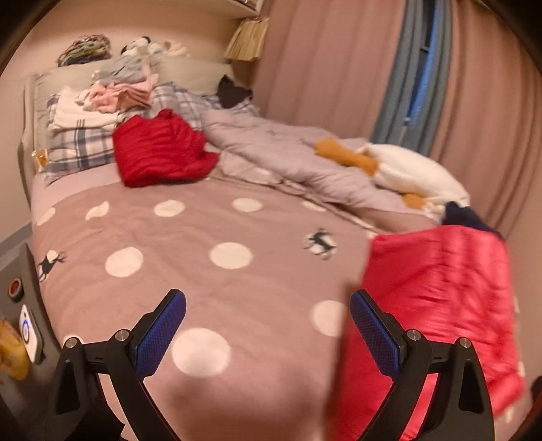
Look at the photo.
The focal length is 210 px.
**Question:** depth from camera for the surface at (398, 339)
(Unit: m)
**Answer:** 0.065 m.

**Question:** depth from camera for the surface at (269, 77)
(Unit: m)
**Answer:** 1.293 m.

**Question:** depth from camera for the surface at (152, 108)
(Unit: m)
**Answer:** 0.640 m.

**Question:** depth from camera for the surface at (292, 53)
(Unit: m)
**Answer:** 1.115 m.

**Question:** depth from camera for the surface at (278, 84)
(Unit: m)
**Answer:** 1.294 m.

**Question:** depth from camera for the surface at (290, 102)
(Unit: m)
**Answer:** 1.333 m.

